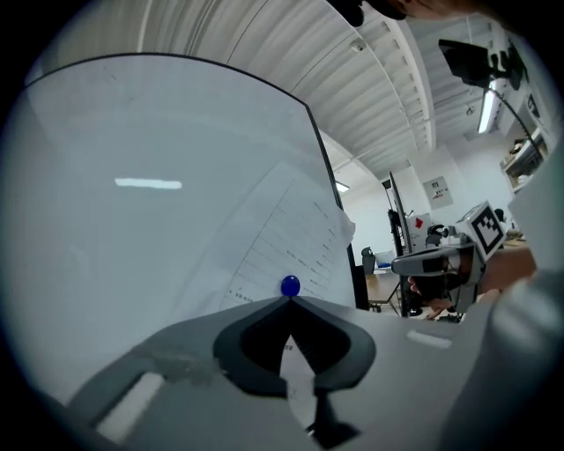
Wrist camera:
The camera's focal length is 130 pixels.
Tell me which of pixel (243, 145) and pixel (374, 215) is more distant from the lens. pixel (374, 215)
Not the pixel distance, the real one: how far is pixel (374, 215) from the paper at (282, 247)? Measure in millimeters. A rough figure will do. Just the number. 3458
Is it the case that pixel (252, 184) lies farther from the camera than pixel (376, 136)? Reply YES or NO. NO.
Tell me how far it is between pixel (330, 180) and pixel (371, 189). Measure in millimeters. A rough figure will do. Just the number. 3560
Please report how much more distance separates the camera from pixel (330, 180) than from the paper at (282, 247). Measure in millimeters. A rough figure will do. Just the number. 121
